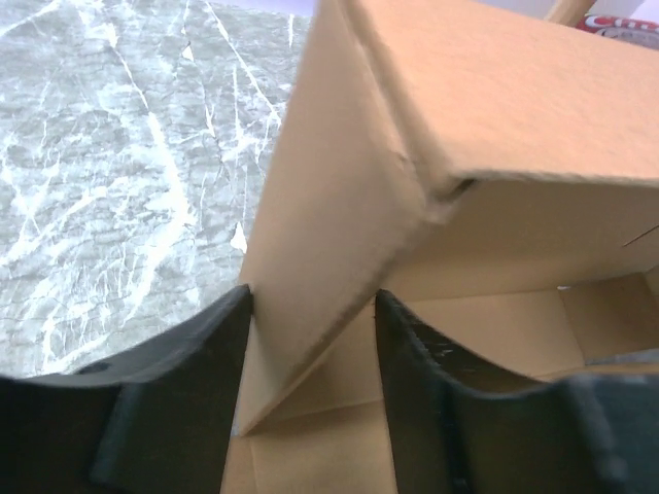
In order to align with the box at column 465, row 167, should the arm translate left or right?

Easy: right.

